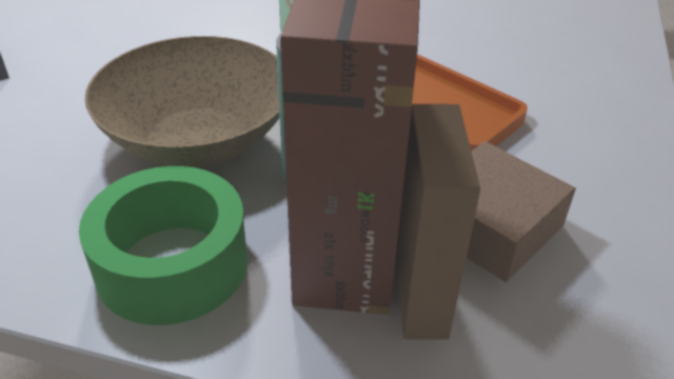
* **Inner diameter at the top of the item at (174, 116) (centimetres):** 16.6
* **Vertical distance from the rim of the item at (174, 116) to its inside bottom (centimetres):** 5.4
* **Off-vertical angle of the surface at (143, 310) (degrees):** 0
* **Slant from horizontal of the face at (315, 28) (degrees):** 0
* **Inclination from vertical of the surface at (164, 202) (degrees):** 0
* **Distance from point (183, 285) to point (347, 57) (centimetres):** 19.0
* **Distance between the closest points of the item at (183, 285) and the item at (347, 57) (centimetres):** 3.8
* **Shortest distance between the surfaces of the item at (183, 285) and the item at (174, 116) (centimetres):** 1.3
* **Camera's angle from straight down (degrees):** 49
